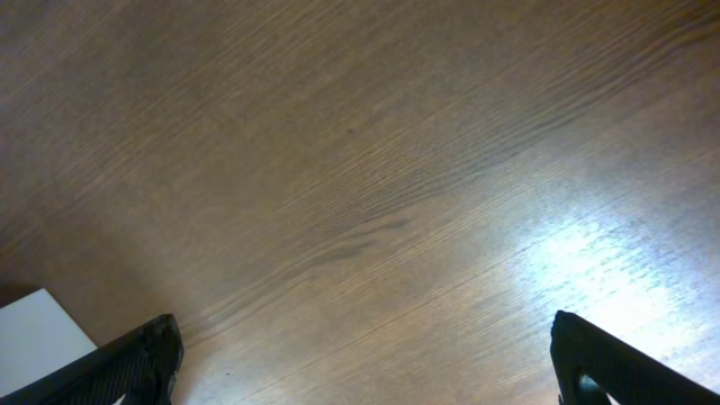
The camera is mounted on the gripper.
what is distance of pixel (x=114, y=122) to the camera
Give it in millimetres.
313
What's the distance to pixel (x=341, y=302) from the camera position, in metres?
0.34
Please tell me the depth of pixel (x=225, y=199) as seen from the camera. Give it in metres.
0.32
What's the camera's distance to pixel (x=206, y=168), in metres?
0.32
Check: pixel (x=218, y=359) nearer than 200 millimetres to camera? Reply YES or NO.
NO
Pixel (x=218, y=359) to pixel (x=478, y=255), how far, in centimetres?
27
